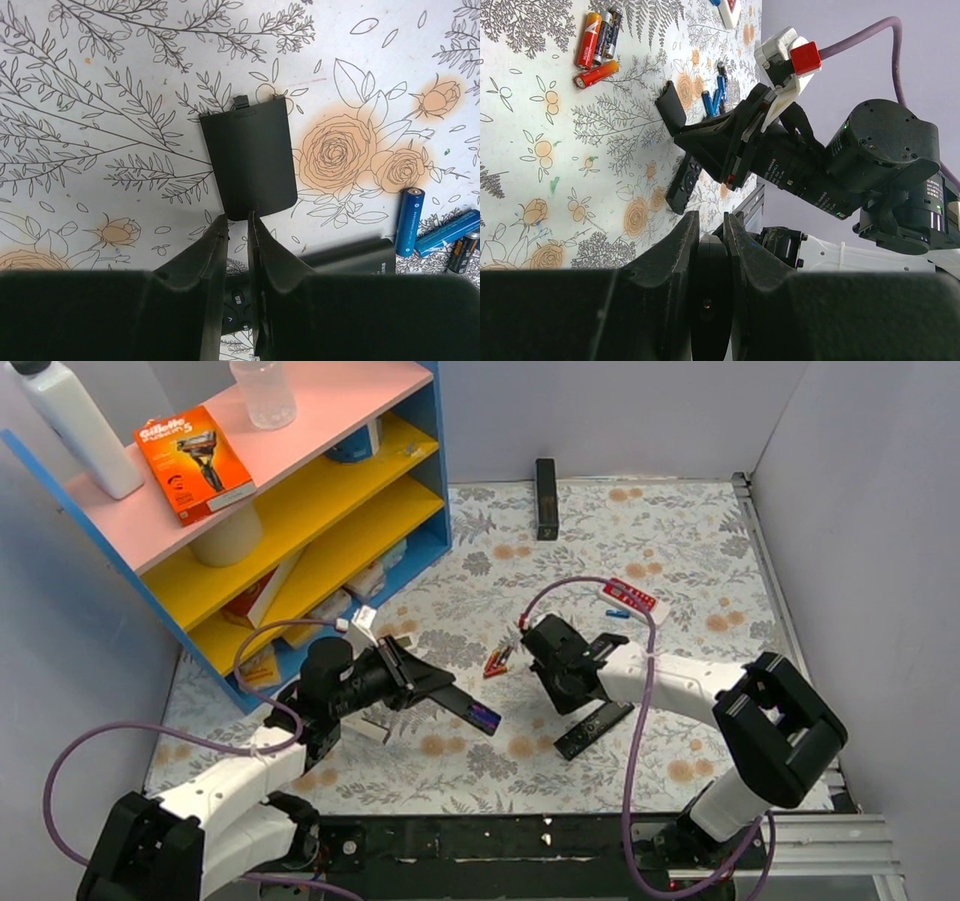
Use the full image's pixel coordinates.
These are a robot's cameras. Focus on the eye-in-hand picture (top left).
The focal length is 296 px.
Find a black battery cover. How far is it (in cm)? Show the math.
Pixel: (252, 162)
Opposite edges: (239, 96), (262, 215)
Apparent size = √((262 - 239)² + (215 - 96)²) = 121 px
Physical size ≈ 6.0 cm
Distance = focal length · physical size / apparent size = 296 · 6.0 / 121 = 14.7 cm
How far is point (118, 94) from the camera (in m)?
0.121
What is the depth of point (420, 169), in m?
0.160
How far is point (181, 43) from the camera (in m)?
0.116
